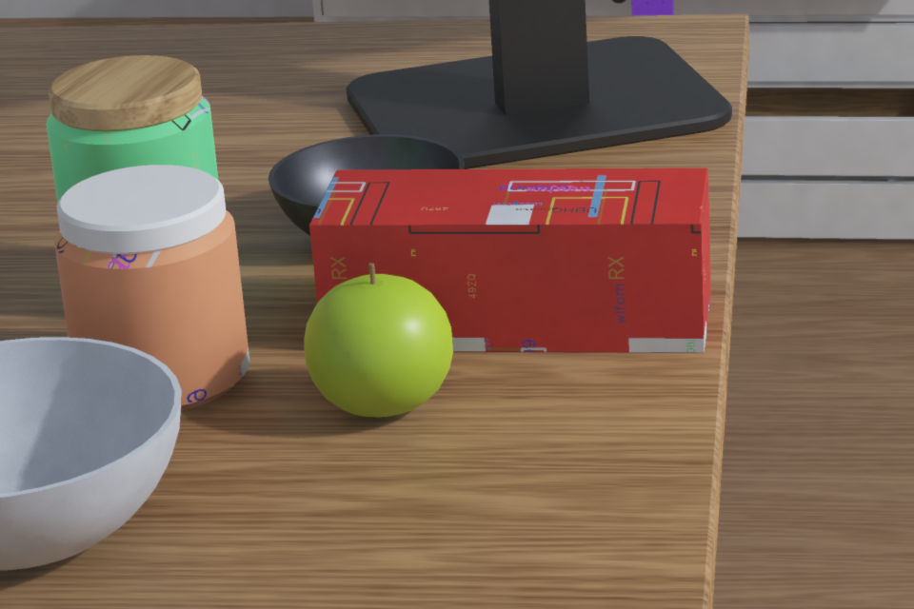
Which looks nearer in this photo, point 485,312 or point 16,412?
point 16,412

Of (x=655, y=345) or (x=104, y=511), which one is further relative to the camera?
(x=655, y=345)

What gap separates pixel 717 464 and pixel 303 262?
1.079 ft

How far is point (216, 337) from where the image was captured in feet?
3.954

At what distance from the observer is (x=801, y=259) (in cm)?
316.8

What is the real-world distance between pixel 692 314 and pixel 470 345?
0.115 meters

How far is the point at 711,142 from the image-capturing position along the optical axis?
4.910 ft

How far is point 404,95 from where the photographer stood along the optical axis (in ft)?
5.175

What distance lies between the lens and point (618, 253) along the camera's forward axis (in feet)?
3.996

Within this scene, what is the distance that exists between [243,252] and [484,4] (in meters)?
1.891

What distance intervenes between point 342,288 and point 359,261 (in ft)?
0.209

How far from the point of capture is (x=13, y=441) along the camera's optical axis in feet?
3.798

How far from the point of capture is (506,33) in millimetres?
1510

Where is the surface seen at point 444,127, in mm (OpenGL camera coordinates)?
(-8, 109, -1520)

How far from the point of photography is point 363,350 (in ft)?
3.790

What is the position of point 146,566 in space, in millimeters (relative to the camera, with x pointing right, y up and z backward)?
(-137, -115, -1080)

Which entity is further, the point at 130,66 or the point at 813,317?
the point at 813,317
